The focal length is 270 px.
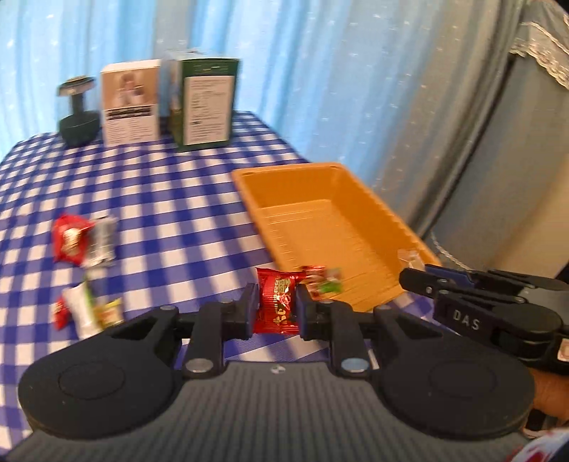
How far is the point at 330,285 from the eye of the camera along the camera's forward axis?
1.095ft

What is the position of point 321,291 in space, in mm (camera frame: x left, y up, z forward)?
(-57, -85, 328)

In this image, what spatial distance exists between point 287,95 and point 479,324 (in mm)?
908

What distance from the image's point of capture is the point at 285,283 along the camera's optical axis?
0.480 ft

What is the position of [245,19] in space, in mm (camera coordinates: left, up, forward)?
(92, 600, 602)

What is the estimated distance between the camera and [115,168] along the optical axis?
0.454 meters

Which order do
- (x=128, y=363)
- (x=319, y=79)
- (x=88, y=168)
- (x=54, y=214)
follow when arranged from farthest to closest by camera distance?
(x=319, y=79)
(x=88, y=168)
(x=54, y=214)
(x=128, y=363)

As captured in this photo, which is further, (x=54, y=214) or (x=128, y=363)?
(x=54, y=214)

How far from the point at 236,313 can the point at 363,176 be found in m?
1.182

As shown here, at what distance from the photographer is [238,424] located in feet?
0.135

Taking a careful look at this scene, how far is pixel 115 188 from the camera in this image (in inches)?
16.06

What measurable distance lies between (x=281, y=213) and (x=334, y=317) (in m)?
0.358

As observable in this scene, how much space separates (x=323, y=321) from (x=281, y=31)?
89.7cm

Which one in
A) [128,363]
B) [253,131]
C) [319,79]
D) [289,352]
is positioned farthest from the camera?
[319,79]

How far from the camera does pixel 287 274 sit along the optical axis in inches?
6.02

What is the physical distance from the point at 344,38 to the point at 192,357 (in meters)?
0.940

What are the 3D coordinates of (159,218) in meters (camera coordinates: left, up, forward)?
(0.182, 0.009, 0.382)

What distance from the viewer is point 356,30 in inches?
26.58

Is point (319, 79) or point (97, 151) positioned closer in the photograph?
point (97, 151)

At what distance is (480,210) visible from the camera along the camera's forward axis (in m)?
0.905

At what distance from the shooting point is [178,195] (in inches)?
16.92

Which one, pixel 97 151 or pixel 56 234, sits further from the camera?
pixel 97 151

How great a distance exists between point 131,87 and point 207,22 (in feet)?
1.312
